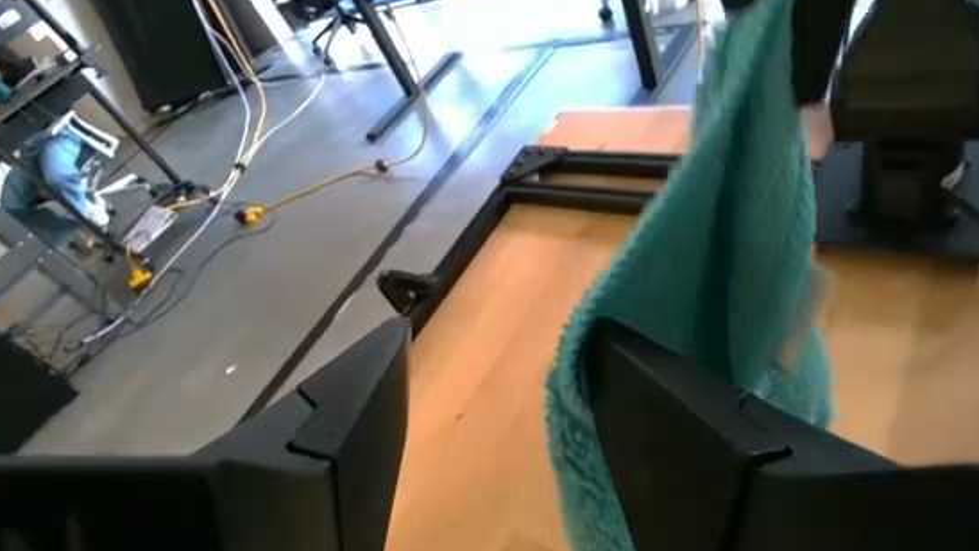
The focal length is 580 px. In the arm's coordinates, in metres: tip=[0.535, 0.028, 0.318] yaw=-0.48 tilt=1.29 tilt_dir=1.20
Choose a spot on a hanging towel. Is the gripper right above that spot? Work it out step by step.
Hanging towel: at (741, 195)
Going straight down, the gripper lands: below the image
Gap right in the image ≈ 0.050 m
Gap up in the image ≈ 0.010 m
Image right, in the arm's axes = (cos(yaw), sin(yaw)) = (cos(-0.48), sin(-0.48)) = (0.887, -0.462)
Image up, in the arm's axes = (-sin(yaw), cos(yaw)) = (0.462, 0.887)
Move = gap right * image right + gap up * image up = 0.050 * (0.887, -0.462) + 0.010 * (0.462, 0.887) = (0.049, -0.014) m
New position = tip + move = (0.535, 0.028) + (0.049, -0.014) = (0.584, 0.014) m
Distance to move = sqrt(0.049^2 + (-0.014)^2) = 0.051 m
Lined up (within 0.02 m)? 0.051 >= 0.02, so no
